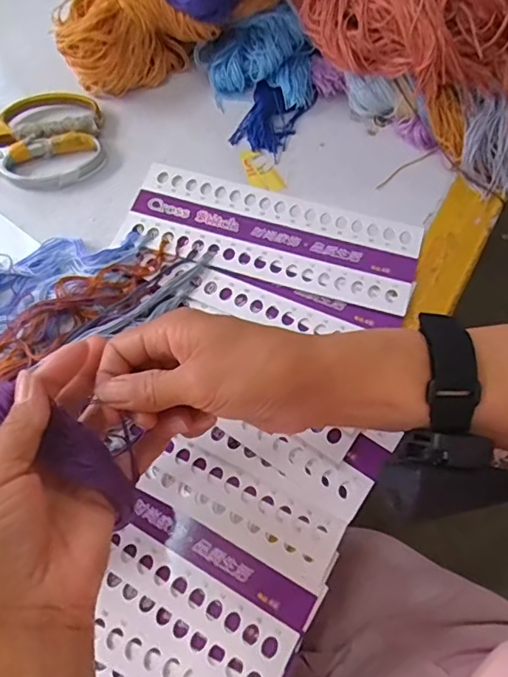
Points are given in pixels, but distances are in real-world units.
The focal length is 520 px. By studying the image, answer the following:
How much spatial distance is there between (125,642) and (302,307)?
0.259 metres

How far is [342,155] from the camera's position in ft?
1.544

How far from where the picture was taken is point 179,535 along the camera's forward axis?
0.354 metres

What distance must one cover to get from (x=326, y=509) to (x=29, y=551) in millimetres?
192

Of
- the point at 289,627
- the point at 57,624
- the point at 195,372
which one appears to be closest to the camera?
the point at 57,624

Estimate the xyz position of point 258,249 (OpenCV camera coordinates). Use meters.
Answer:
(0.003, -0.073, 0.432)

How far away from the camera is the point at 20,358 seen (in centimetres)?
39.3

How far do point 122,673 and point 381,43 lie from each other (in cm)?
47.7

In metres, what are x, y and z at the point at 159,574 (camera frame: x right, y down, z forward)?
(-0.062, 0.155, 0.344)

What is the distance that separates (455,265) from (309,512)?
0.742 ft

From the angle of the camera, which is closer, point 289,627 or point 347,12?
point 289,627

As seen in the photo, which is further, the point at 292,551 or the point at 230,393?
the point at 292,551

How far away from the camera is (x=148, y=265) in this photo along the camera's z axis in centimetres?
42.8

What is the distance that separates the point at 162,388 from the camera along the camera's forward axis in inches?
10.99

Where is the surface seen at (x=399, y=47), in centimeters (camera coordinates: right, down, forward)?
(11.1, -22.2, 40.0)

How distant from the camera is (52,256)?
1.423 ft

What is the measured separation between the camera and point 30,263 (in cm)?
42.9

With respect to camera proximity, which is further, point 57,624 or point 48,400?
point 48,400

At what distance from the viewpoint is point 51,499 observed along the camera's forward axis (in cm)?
27.4

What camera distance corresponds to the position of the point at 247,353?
0.873 feet

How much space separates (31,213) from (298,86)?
263mm

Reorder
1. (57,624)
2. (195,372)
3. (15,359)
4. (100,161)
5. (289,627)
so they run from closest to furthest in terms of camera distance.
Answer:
(57,624) → (195,372) → (289,627) → (15,359) → (100,161)

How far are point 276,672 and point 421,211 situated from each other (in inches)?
14.12
